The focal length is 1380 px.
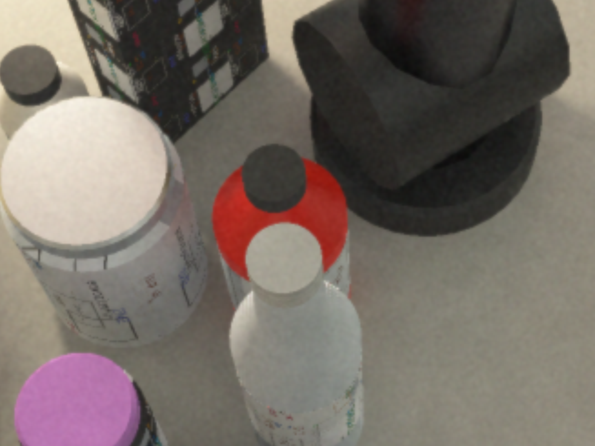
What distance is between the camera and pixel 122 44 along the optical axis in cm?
71.0

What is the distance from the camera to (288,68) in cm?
85.0

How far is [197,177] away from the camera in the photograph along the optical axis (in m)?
0.823

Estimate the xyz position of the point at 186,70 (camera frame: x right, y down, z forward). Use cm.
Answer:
(-6.2, -8.6, 78.1)

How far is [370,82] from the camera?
2.236 feet

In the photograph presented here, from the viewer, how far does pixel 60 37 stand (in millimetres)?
866

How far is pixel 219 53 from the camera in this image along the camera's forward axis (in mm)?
799

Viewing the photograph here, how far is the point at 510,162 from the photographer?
2.552 ft

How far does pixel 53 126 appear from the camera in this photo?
0.683 metres

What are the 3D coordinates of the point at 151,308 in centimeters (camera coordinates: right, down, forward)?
(-7.6, 4.5, 73.5)

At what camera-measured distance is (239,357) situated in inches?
24.57
